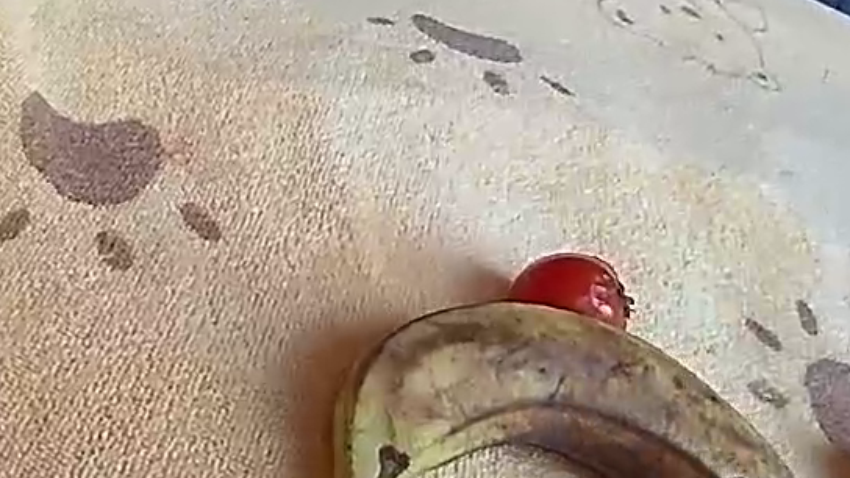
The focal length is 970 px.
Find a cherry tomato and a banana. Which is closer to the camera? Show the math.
Cherry tomato: at (583, 285), depth ≈ 22.4 cm
Banana: at (469, 377), depth ≈ 19.3 cm
Depths: 19.3 < 22.4
Answer: banana
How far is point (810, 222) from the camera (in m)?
0.320
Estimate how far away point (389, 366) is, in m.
0.193
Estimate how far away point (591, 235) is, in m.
0.278
